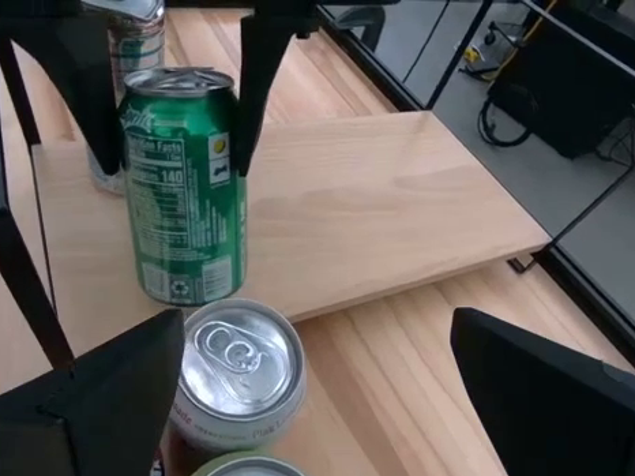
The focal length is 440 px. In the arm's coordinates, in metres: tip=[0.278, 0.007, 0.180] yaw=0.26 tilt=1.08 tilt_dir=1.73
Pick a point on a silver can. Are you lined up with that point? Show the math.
Silver can: at (240, 393)
Spot straight below the gripper: (266, 439)
Gap right in the image: about -0.011 m
Gap up in the image: about 0.015 m
Image right, in the arm's axes = (cos(yaw), sin(yaw)) = (cos(0.26), sin(0.26)) = (0.966, 0.257)
Image up, in the arm's axes = (-sin(yaw), cos(yaw)) = (-0.257, 0.966)
Move = gap right * image right + gap up * image up = -0.011 * (0.966, 0.257) + 0.015 * (-0.257, 0.966) = (-0.014, 0.012) m
Goal = tip + move = (0.278, 0.007) + (-0.014, 0.012) = (0.264, 0.019) m
Distance to move = sqrt((-0.014)^2 + 0.012^2) = 0.018 m
Lined up (within 0.02 m)? 0.018 < 0.02, so yes
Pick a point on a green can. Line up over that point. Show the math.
Green can: at (186, 188)
Spot straight below the gripper: (266, 439)
Gap right in the image: about -0.046 m
Gap up in the image: about 0.103 m
Image right, in the arm's axes = (cos(yaw), sin(yaw)) = (cos(0.26), sin(0.26)) = (0.966, 0.257)
Image up, in the arm's axes = (-sin(yaw), cos(yaw)) = (-0.257, 0.966)
Move = gap right * image right + gap up * image up = -0.046 * (0.966, 0.257) + 0.103 * (-0.257, 0.966) = (-0.071, 0.088) m
Goal = tip + move = (0.278, 0.007) + (-0.071, 0.088) = (0.207, 0.095) m
Distance to move = sqrt((-0.071)^2 + 0.088^2) = 0.113 m
Lined up before moving (within 0.02 m)? 0.113 >= 0.02, so no
